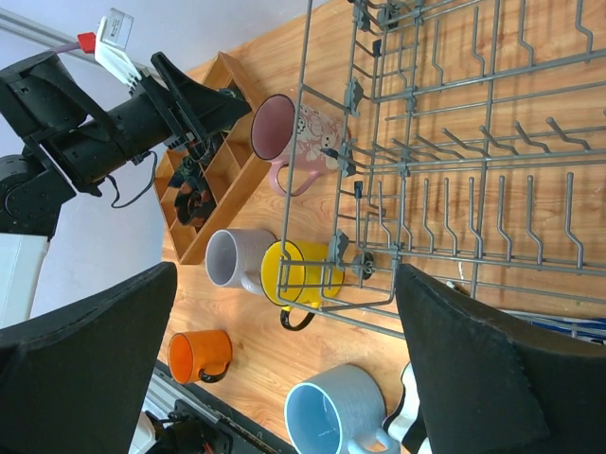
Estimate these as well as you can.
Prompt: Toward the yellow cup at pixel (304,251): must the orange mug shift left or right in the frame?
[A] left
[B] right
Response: B

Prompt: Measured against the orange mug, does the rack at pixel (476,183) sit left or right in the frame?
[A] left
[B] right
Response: B

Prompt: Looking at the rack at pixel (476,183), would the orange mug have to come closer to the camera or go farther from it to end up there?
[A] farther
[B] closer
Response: B

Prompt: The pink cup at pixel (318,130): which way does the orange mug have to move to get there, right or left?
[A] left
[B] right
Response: B

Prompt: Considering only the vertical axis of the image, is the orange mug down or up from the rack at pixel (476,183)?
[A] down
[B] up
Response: A

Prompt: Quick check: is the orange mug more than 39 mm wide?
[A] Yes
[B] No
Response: A

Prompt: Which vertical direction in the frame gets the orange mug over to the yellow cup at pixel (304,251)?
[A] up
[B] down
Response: A

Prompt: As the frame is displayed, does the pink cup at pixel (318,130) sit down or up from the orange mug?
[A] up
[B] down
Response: A

